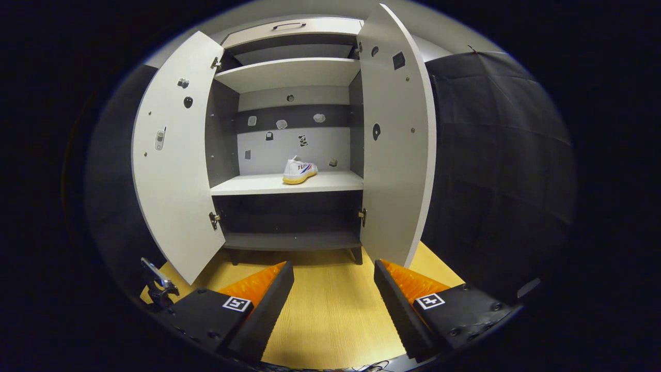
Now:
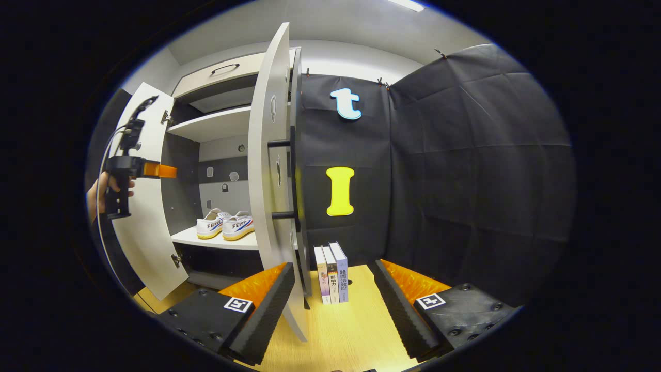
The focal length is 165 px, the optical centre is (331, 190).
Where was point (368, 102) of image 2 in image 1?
hidden
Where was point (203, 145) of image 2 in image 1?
[243, 96]
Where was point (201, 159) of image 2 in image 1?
[241, 109]
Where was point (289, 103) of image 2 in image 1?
[367, 59]
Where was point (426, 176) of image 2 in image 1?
[455, 144]
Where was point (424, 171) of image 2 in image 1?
[454, 139]
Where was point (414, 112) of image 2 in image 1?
[447, 88]
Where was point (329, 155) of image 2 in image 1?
hidden
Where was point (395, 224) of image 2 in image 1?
hidden
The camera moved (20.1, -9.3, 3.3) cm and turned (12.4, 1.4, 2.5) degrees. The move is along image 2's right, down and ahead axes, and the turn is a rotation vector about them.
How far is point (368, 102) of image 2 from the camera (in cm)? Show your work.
Same point in image 1: hidden, so can't triangulate
Depth ~ 95.4 cm
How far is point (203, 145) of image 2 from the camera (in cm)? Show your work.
Same point in image 1: (243, 96)
Lens distortion: too large to triangulate
Depth ~ 59.8 cm
